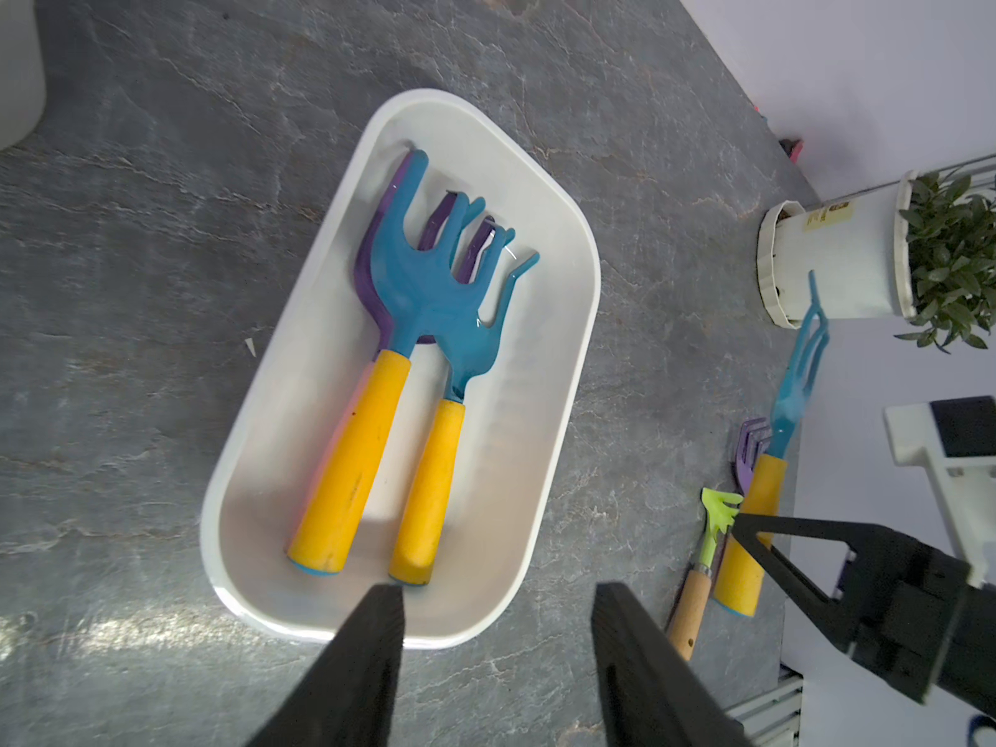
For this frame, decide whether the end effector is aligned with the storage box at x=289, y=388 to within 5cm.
no

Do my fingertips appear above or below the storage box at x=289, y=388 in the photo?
below

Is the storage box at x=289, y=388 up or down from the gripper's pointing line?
down

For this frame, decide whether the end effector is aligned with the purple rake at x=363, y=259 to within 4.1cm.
no

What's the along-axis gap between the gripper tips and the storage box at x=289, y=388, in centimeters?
13.3cm

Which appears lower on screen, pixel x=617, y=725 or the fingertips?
pixel x=617, y=725

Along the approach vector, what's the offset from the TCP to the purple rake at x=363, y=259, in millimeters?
157mm

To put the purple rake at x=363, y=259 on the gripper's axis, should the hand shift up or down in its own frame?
up

